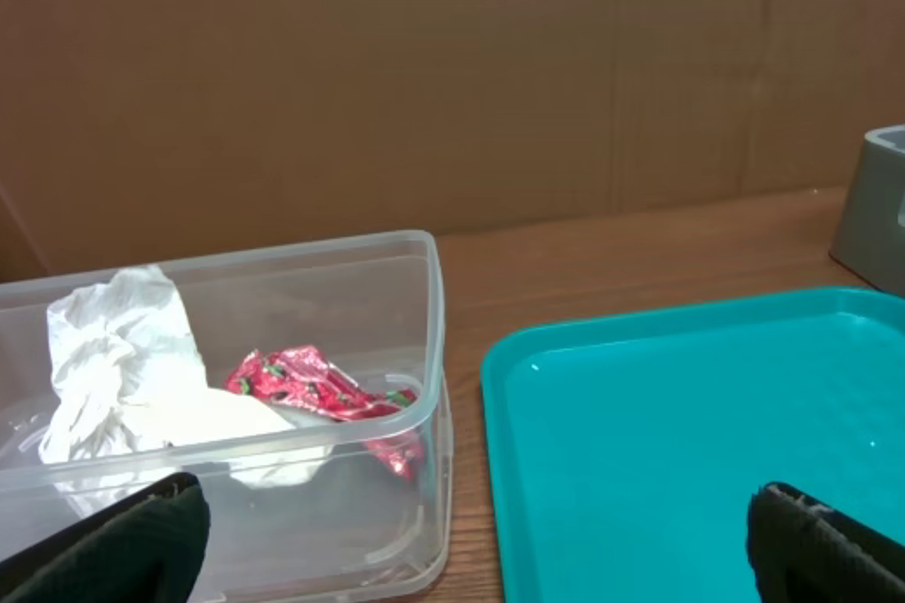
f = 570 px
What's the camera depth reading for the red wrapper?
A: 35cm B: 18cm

A

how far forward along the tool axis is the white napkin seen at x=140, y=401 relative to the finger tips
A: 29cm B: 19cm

B

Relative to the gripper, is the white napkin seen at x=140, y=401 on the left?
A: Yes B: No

A

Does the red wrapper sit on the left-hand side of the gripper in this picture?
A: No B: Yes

B

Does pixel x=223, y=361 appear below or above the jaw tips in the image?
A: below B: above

B

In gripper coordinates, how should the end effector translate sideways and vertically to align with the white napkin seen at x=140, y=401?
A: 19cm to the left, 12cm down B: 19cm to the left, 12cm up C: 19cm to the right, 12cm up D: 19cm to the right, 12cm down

A

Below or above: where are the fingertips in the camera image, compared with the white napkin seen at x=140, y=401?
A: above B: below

B

